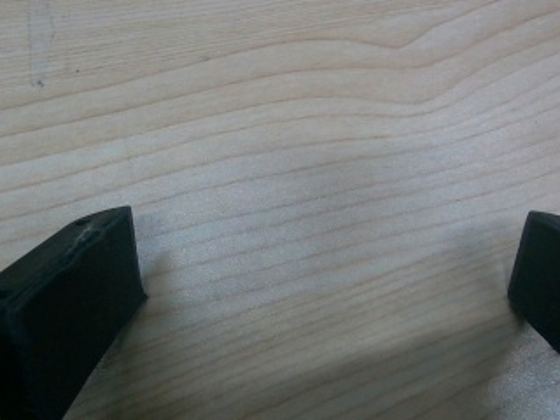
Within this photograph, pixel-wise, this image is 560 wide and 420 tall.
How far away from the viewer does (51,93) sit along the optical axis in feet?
0.41

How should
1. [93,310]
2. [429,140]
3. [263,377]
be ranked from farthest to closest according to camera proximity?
[429,140] > [263,377] > [93,310]

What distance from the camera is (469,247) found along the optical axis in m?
0.10

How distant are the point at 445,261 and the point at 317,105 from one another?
61mm

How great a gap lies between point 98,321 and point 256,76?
91 mm

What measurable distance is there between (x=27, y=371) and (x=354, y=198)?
8.2cm

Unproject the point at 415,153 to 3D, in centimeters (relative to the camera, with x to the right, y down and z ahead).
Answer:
(4.1, -1.7, 11.3)

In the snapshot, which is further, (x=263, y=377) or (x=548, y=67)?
(x=548, y=67)

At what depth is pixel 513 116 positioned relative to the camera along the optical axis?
0.12 m

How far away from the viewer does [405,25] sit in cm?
13.5

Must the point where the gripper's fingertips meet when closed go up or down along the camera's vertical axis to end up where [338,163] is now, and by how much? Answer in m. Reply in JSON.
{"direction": "up", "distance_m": 0.021}

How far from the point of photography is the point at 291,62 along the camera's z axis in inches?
5.08

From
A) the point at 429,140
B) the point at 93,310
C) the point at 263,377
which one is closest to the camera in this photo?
the point at 93,310

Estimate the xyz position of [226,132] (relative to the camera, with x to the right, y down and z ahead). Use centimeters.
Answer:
(-1.6, -2.4, 11.8)

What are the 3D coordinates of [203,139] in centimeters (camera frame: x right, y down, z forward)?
(-2.3, -2.2, 11.7)

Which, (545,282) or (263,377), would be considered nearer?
(545,282)

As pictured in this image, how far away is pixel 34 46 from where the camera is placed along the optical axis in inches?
5.30

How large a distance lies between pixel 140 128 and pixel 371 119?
2.84 inches

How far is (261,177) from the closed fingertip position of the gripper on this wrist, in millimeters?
25

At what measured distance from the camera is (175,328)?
9.5 centimetres

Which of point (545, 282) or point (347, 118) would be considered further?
point (347, 118)

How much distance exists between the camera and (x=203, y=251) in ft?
0.34

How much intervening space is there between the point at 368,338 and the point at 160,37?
4.74 inches

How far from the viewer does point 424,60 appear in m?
0.13

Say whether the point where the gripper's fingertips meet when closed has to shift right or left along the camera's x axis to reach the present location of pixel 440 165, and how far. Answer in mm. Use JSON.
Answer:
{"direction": "right", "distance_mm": 35}

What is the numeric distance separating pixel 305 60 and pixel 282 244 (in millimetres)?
66

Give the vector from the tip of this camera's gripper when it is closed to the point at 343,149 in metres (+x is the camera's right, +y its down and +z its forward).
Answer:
(0.007, -0.026, 0.001)
